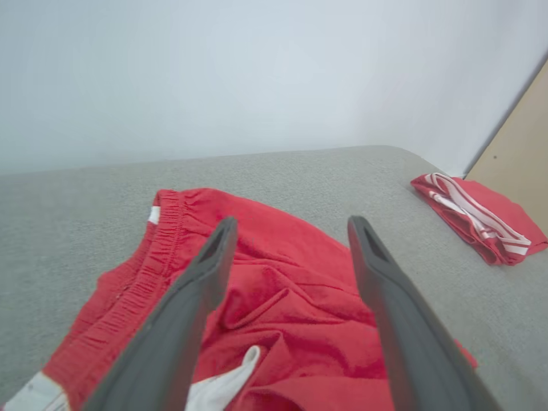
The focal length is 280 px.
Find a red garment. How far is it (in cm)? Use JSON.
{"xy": [490, 221], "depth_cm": 35.6}
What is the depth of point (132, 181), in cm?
30.9
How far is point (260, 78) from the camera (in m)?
0.516
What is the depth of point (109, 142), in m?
0.453
